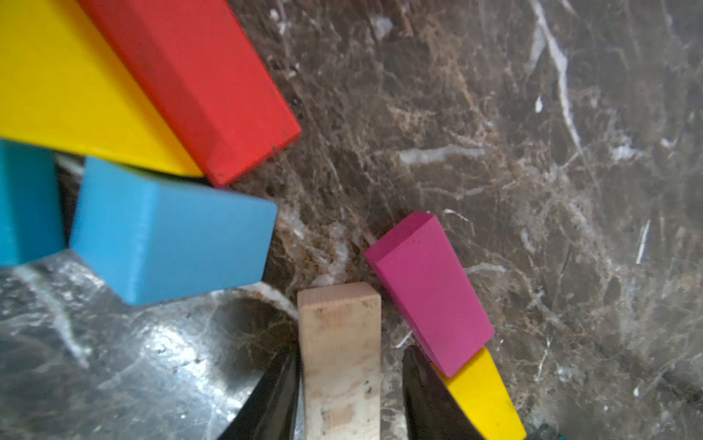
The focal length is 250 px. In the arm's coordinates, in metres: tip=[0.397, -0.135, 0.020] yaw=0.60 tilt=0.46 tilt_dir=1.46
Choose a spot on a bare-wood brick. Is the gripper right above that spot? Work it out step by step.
Bare-wood brick: pixel (340, 358)
Going straight down, the gripper lands at: (348, 358)
Offset right in the picture: about -0.005 m
Offset up in the picture: about 0.005 m
Picture right, in the arm's axes = (cos(yaw), sin(yaw)) = (cos(0.60), sin(0.60)) = (0.825, 0.565)
Picture up, in the arm's axes = (-sin(yaw), cos(yaw)) = (-0.565, 0.825)
Move = offset right * picture right + offset up * picture up = -0.005 * (0.825, 0.565) + 0.005 * (-0.565, 0.825) = (-0.007, 0.001) m
Target = tip + move = (0.397, -0.135) + (-0.007, 0.001) = (0.390, -0.134) m
Length of the move = sqrt((-0.007)^2 + 0.001^2) = 0.007 m
Lined up (within 0.02 m)? 0.007 < 0.02, so yes
